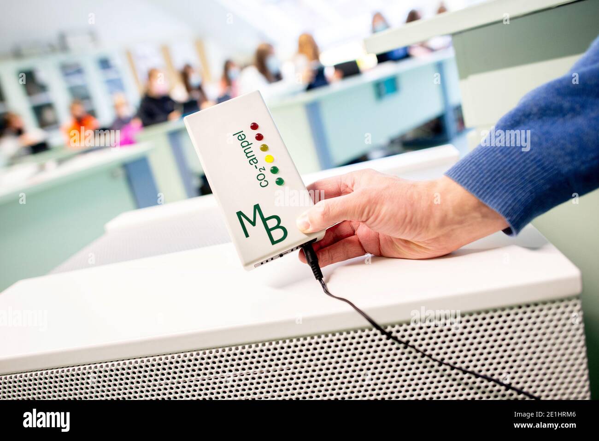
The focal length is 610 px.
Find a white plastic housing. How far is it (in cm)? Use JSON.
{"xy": [251, 178], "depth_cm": 50.9}
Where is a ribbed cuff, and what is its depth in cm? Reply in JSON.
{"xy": [501, 181], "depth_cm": 45.6}
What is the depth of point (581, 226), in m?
0.702
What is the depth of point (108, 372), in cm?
48.1
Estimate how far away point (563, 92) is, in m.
0.453
